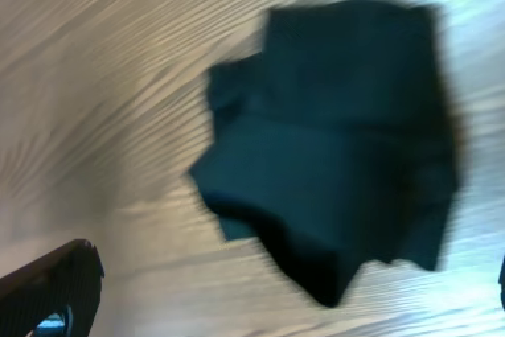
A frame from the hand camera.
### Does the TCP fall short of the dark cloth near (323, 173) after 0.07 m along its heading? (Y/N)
Y

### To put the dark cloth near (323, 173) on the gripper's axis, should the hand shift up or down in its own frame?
Down

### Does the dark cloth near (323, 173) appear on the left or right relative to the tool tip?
Right

